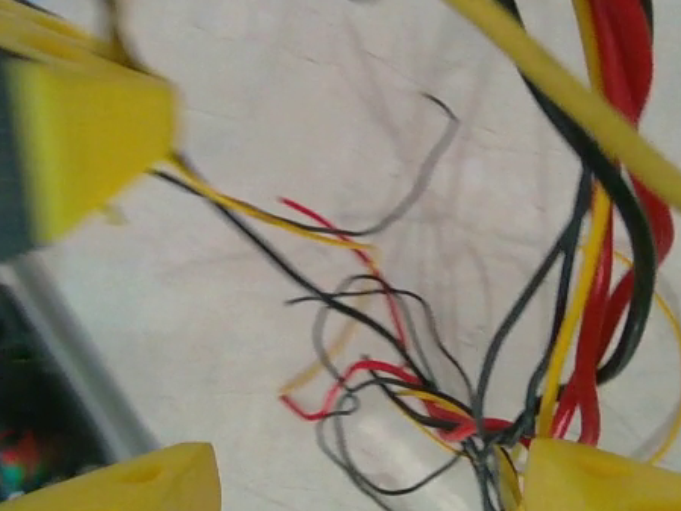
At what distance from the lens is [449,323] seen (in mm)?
255

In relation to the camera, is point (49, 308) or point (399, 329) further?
point (49, 308)

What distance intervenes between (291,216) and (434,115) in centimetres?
9.2

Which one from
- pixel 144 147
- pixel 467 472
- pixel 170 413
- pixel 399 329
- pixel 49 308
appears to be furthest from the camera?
pixel 49 308

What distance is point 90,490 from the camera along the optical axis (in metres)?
0.077

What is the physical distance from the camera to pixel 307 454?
0.933 feet

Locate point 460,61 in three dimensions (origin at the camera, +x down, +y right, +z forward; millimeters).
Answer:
(-91, 56, 275)

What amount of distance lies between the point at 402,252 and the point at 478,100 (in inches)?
3.02

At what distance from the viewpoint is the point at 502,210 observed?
0.250 meters

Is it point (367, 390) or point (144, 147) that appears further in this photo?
point (367, 390)

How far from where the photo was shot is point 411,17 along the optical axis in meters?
0.296

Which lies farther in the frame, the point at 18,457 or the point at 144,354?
the point at 18,457

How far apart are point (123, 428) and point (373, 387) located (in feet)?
0.589

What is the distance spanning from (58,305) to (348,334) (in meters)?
0.254

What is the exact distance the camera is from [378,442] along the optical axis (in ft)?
0.866

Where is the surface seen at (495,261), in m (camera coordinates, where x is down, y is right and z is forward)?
(0.003, 0.065, 0.248)

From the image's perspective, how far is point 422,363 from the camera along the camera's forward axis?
0.259 metres

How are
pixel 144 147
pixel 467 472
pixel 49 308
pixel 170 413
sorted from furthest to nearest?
1. pixel 49 308
2. pixel 170 413
3. pixel 467 472
4. pixel 144 147

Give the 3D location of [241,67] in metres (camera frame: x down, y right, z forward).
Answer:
(-0.115, -0.060, 0.364)

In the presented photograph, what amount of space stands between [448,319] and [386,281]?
1.44 inches

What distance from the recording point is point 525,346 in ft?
0.769

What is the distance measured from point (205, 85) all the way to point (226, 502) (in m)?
0.248

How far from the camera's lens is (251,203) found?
33.6cm
